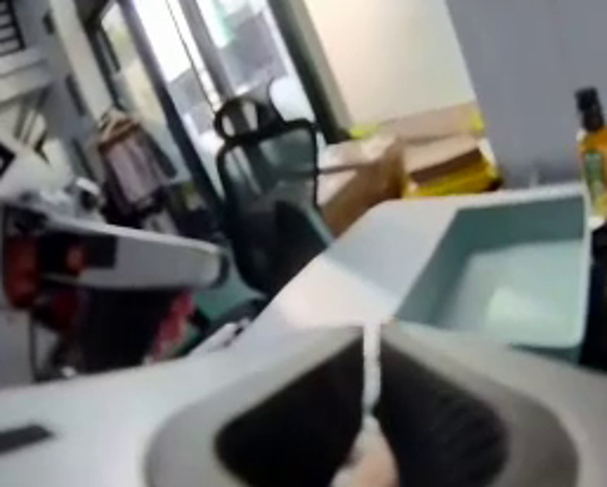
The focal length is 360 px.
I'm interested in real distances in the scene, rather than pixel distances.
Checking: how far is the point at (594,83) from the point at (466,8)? 50.0cm.
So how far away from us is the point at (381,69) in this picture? 156.1cm.
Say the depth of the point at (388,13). 136.4cm.
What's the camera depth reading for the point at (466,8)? 92.6cm.
